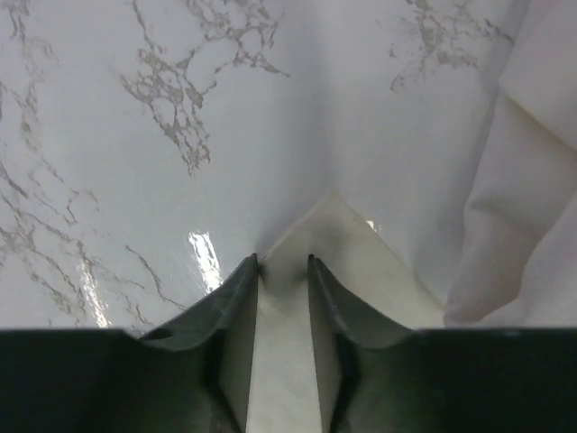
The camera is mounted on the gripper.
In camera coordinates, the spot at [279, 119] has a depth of 14 cm.
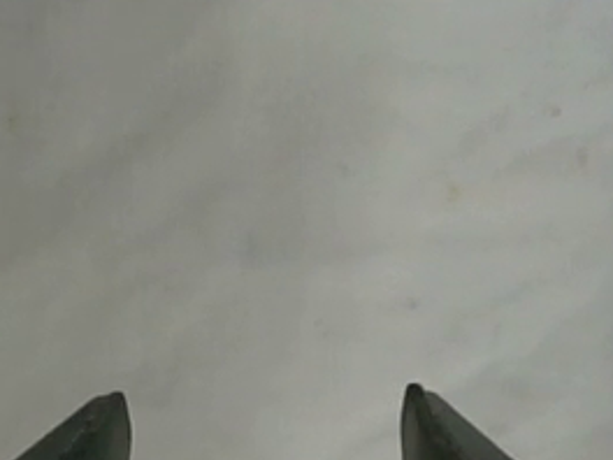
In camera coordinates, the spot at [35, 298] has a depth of 25 cm.
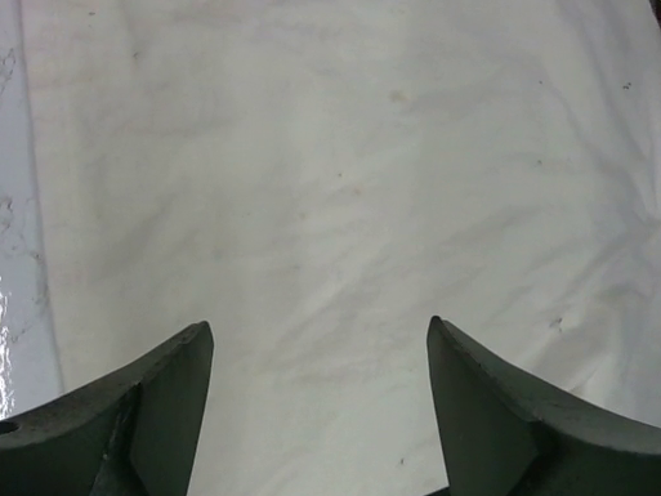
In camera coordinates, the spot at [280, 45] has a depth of 37 cm.
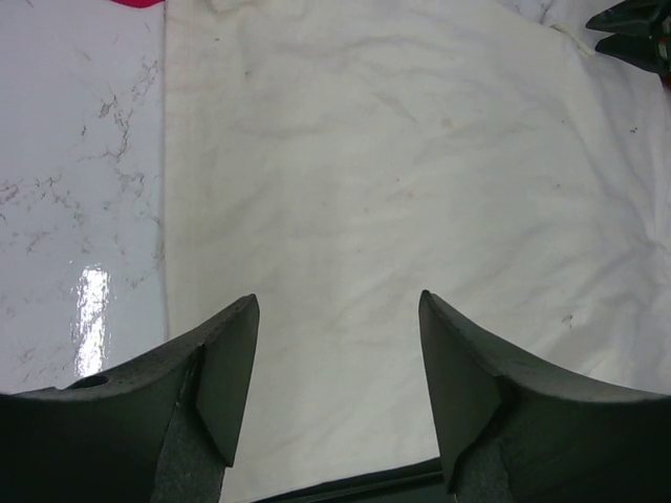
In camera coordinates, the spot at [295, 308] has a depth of 34 cm.
